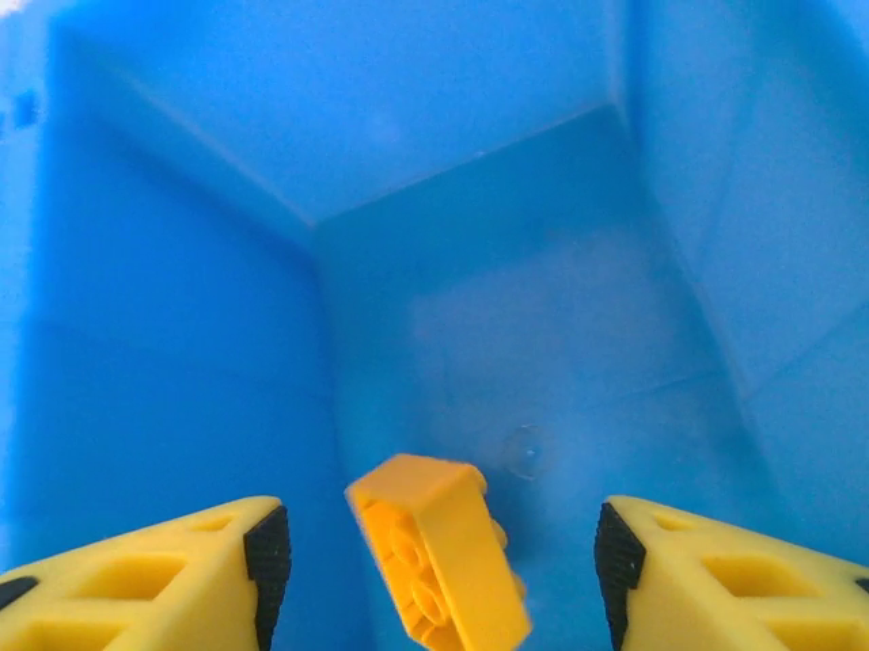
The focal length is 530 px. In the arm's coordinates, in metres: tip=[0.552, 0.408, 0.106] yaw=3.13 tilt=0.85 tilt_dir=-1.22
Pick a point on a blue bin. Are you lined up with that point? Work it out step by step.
Blue bin: pixel (448, 178)
Spot straight below the gripper: (533, 512)
Error right in the picture: about -0.025 m
Error up in the picture: about 0.119 m
Picture right, in the arm's axes = (cos(yaw), sin(yaw)) = (cos(3.13), sin(3.13)) = (-1.000, 0.012)
Picture up, in the arm's axes = (-sin(yaw), cos(yaw)) = (-0.012, -1.000)
Move = error right * picture right + error up * picture up = -0.025 * (-1.000, 0.012) + 0.119 * (-0.012, -1.000) = (0.024, -0.119) m
Target = tip + move = (0.552, 0.408) + (0.024, -0.119) = (0.576, 0.289) m
Distance to move = sqrt(0.024^2 + (-0.119)^2) = 0.121 m
Lined up (within 0.02 m)? 0.121 >= 0.02, so no
